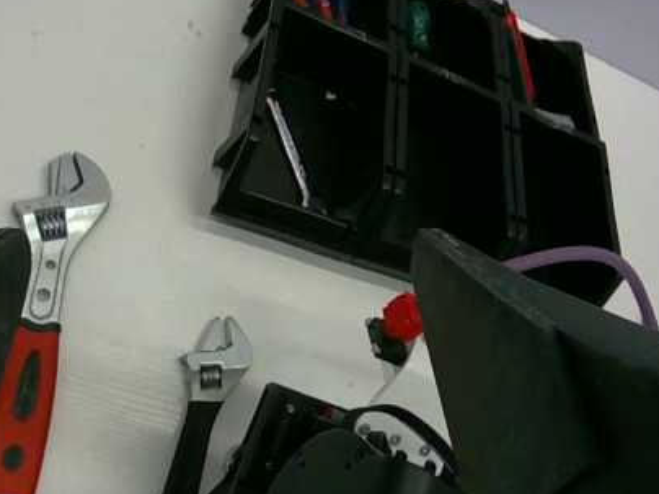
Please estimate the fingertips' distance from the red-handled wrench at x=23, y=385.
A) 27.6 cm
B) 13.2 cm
A

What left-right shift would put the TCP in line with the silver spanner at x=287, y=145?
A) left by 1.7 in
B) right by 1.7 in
B

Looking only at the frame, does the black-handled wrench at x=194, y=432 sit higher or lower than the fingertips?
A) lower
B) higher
A

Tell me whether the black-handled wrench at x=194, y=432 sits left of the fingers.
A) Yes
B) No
A

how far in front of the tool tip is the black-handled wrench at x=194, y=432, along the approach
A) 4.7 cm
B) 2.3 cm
A

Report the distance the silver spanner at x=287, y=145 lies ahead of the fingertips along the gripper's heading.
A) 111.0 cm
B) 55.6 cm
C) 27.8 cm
C

